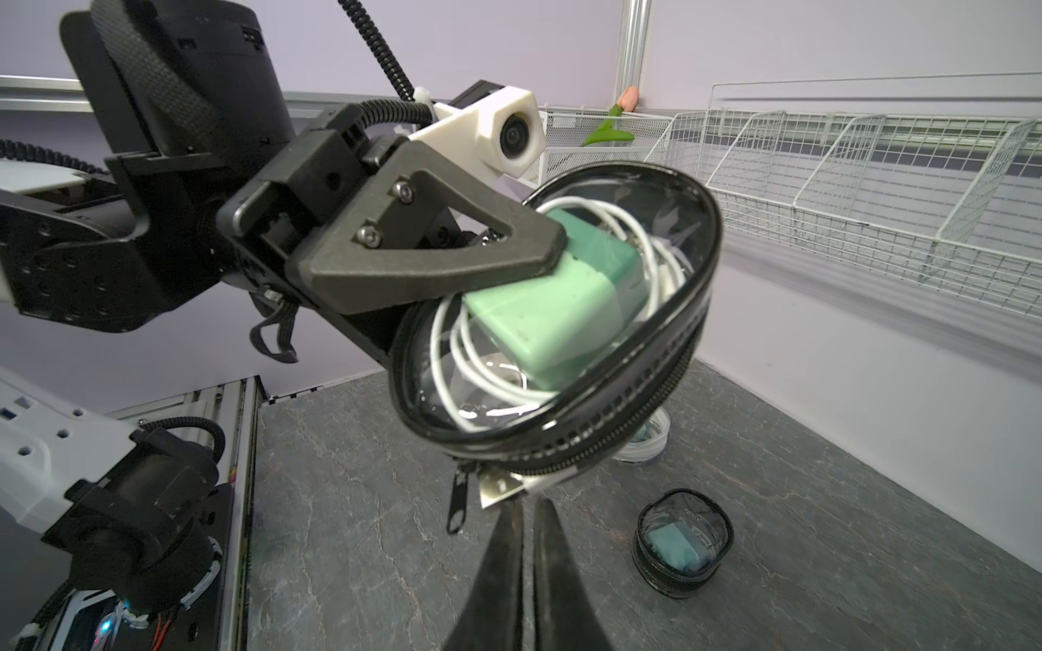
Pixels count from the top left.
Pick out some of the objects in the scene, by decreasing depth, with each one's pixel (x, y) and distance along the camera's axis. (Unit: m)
1. green carrot toy: [605, 132], 0.681 m
2. green charger block: [673, 543], 0.364 m
3. white cable: [464, 354], 0.100 m
4. green charger block: [552, 327], 0.092 m

